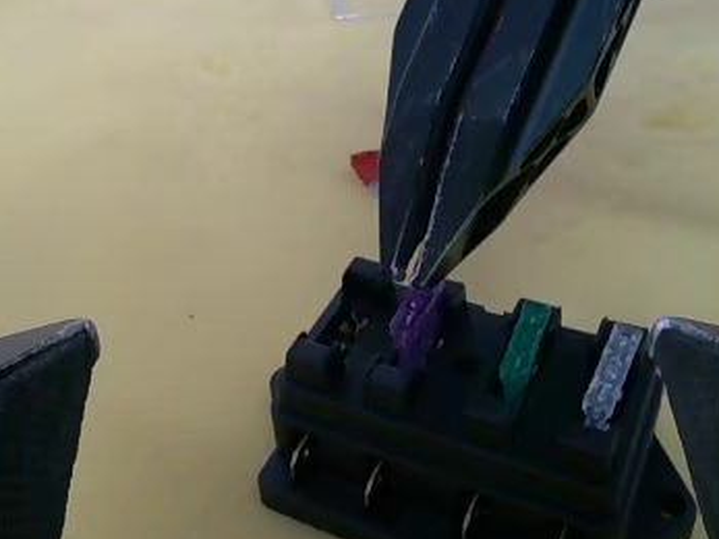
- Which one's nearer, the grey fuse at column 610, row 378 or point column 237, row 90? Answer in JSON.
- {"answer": "grey fuse at column 610, row 378"}
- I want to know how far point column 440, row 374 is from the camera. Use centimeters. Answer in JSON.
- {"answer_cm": 14.7}
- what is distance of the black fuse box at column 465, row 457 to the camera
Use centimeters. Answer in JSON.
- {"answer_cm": 13.7}
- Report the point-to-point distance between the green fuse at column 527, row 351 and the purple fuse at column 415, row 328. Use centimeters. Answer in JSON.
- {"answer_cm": 1.9}
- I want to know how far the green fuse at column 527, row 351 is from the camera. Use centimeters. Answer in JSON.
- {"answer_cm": 14.2}
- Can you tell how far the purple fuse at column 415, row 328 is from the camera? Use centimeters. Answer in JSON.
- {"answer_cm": 14.4}
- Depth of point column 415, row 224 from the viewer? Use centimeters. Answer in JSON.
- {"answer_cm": 14.0}
